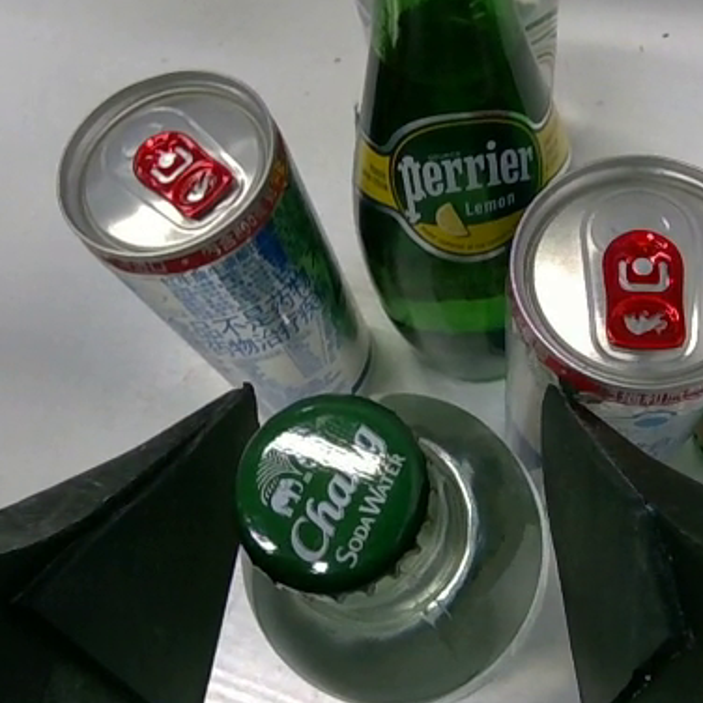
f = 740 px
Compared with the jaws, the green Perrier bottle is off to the right.
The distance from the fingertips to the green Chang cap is 5.4 centimetres.
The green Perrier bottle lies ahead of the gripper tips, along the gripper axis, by 5.2 centimetres.
